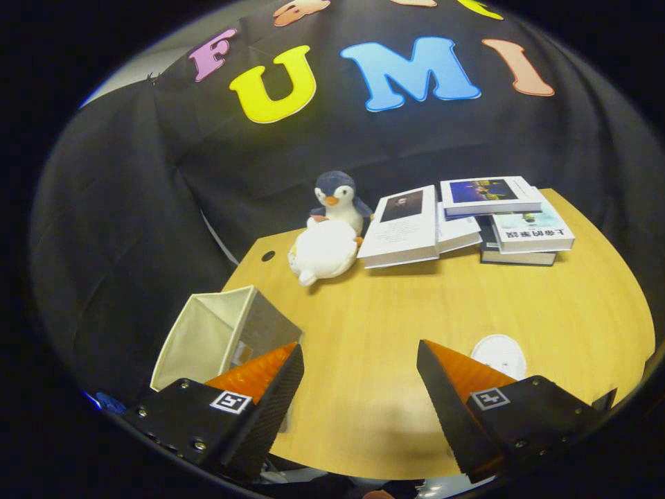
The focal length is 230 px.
I'd like the distance from the camera to the point at (422, 226). In centimetres, please. Number only.
=> 44.0
Quick sanity check: the grey fabric storage box @ (222, 333) more than 56 centimeters out from the camera?
=> nope
Does the gap between the lens and the small white round disc @ (499, 355) exceed 10 centimeters?
=> yep
Let me know how far beyond the wooden table @ (395, 312) the plush penguin @ (329, 232) sits along the viewing direction. In centimetres, please. Number only.
=> 12.3
How much further from the lens than the open book @ (412, 225) is the point at (235, 213)? In centimetres, please. Number only.
=> 52.0
How distant is the point at (235, 213) from the wooden table @ (395, 312)? In centimetres, please. Number only.
=> 88.0
